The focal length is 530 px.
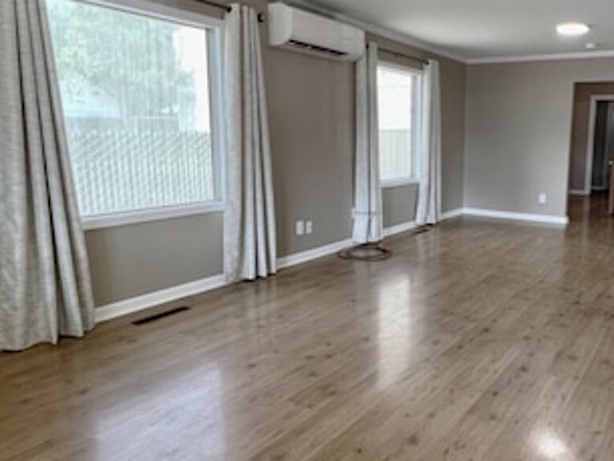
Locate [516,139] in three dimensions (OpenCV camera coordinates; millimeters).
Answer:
(2970, -1276, 6935)

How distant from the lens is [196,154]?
420 cm

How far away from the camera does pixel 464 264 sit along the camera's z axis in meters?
4.79

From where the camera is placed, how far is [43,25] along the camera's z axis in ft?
10.3

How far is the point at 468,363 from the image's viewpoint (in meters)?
2.73

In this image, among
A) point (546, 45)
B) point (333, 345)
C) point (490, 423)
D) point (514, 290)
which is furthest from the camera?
point (546, 45)

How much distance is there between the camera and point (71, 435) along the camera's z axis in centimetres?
242

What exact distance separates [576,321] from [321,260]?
253 cm

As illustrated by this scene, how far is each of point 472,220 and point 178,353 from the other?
4944mm

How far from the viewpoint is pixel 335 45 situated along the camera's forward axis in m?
4.70

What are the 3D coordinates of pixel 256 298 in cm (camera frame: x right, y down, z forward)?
(-30, 49, 405)

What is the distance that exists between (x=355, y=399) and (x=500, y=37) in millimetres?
4624

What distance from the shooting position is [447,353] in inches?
113

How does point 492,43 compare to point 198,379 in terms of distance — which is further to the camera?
point 492,43

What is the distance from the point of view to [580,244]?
536 cm

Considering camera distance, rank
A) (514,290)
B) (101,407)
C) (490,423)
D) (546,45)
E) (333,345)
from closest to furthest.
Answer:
(490,423)
(101,407)
(333,345)
(514,290)
(546,45)

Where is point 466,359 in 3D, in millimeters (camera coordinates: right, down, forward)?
(883, 704, 2775)

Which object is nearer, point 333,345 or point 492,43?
point 333,345

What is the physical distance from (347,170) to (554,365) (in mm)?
3236

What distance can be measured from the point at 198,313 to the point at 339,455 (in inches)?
76.8

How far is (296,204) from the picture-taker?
494 cm

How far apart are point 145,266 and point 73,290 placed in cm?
60
